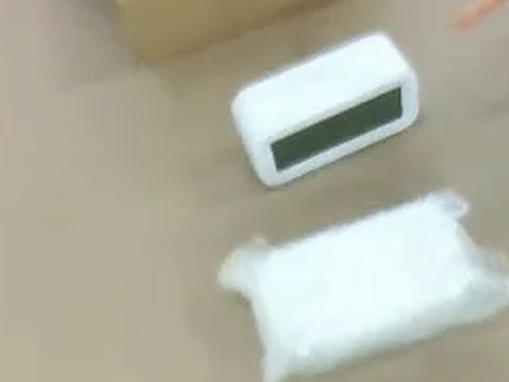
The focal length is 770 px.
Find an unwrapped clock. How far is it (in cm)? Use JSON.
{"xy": [325, 109], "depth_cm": 54.6}
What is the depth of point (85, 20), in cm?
71.3
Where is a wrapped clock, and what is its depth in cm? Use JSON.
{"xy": [367, 283], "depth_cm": 50.0}
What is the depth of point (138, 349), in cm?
55.2
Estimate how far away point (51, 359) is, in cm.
55.6
